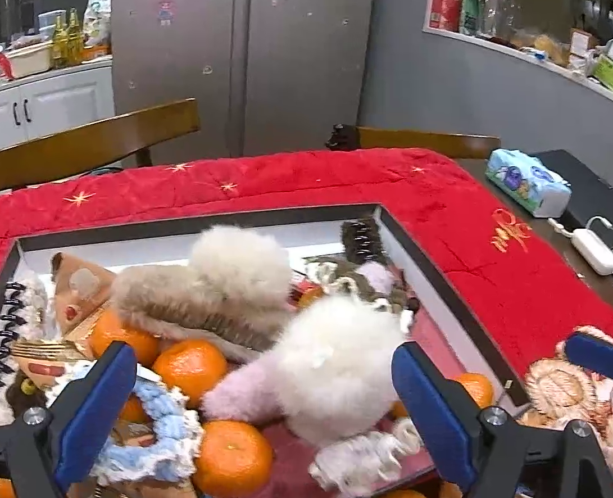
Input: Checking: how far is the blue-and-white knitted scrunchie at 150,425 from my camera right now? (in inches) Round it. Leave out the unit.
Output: 5
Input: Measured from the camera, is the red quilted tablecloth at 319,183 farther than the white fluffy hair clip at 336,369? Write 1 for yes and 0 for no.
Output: 1
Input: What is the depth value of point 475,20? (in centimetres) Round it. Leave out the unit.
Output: 78
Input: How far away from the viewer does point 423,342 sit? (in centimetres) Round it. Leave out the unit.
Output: 23
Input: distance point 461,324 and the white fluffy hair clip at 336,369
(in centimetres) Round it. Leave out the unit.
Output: 14
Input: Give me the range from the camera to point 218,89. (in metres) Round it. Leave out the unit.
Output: 1.02
